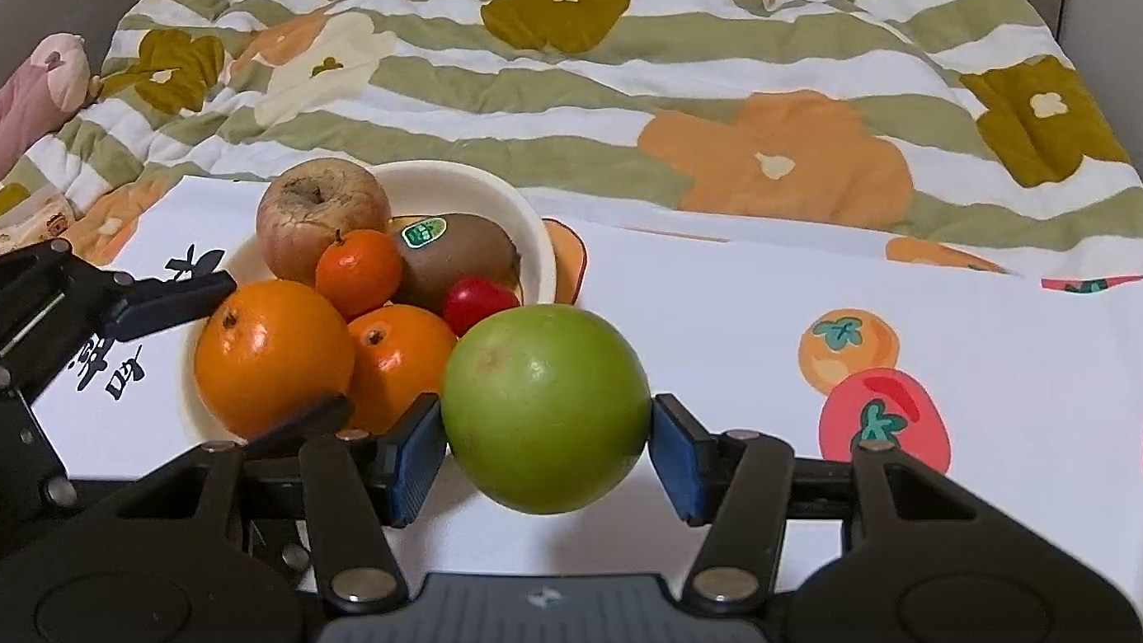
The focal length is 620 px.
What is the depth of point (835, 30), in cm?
64.8
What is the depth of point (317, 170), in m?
0.301
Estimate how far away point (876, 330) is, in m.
0.248
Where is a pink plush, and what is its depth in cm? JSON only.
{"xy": [44, 94], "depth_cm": 83.6}
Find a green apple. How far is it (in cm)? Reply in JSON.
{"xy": [547, 395], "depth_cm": 12.0}
